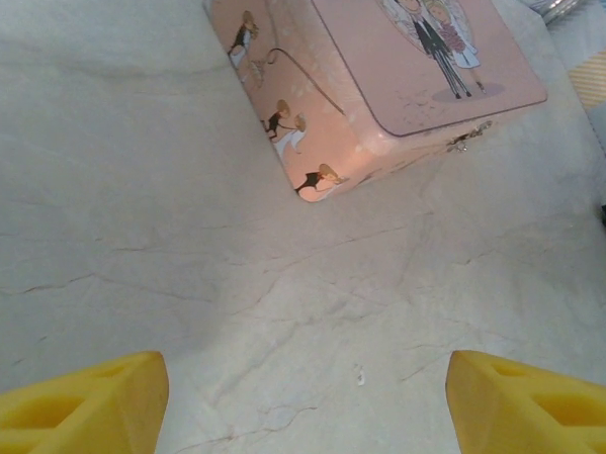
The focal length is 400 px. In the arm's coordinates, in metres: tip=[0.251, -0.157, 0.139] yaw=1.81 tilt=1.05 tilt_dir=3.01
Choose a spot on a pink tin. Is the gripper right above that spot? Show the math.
Pink tin: pixel (368, 77)
Spot straight below the gripper: (165, 401)
Gap right in the picture ~ 0.059 m
Gap up in the picture ~ 0.158 m
Picture right, in the arm's axes = (cos(yaw), sin(yaw)) = (cos(1.81), sin(1.81)) = (-0.237, 0.972)
Picture up, in the arm's axes = (-sin(yaw), cos(yaw)) = (-0.972, -0.237)
Move = gap right * picture right + gap up * picture up = 0.059 * (-0.237, 0.972) + 0.158 * (-0.972, -0.237) = (-0.168, 0.020) m
New position = tip + move = (0.251, -0.157) + (-0.168, 0.020) = (0.083, -0.137) m
Length of the move = sqrt((-0.168)**2 + 0.020**2) = 0.169 m
Lined up (within 0.02 m)? 0.169 >= 0.02, so no
